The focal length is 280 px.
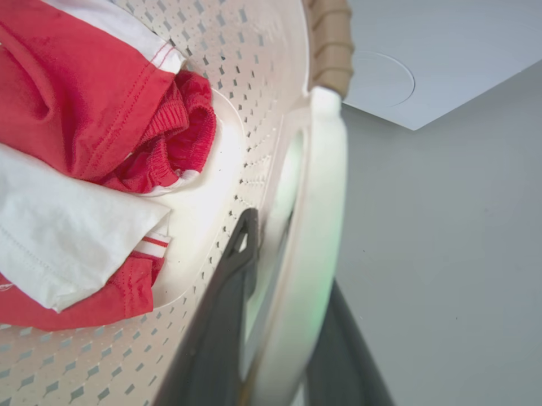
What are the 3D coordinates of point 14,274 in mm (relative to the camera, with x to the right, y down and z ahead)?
(-151, 42, 156)

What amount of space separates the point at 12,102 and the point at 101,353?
0.170 metres

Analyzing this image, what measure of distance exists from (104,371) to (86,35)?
216 millimetres

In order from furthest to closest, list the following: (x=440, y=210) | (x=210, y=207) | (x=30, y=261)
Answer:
(x=440, y=210) → (x=210, y=207) → (x=30, y=261)

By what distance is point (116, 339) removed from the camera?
19.4 cm

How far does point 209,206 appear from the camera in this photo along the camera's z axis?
9.12 inches

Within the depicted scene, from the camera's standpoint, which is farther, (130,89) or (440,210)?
(440,210)

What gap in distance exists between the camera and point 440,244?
38.6 centimetres

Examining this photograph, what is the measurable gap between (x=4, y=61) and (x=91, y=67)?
5.1cm

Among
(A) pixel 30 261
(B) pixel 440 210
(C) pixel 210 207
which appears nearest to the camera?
(A) pixel 30 261

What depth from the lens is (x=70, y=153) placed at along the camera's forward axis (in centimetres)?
18.0

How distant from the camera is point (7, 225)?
0.494 feet

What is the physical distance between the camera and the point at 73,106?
17.7cm

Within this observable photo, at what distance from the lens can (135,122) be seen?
0.192 metres

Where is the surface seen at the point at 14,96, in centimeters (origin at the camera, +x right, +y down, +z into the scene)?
(-15.6, -6.5, 16.0)

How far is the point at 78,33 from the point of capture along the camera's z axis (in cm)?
16.8

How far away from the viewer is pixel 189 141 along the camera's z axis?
0.225 metres

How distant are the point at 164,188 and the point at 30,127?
0.308 ft

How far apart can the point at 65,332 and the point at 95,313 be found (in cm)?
2.7

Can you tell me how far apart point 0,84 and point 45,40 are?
0.126 ft

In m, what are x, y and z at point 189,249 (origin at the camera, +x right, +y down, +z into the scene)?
(-0.067, 0.038, 0.229)

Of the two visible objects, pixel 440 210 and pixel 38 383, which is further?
pixel 440 210

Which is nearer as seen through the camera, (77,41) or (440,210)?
(77,41)
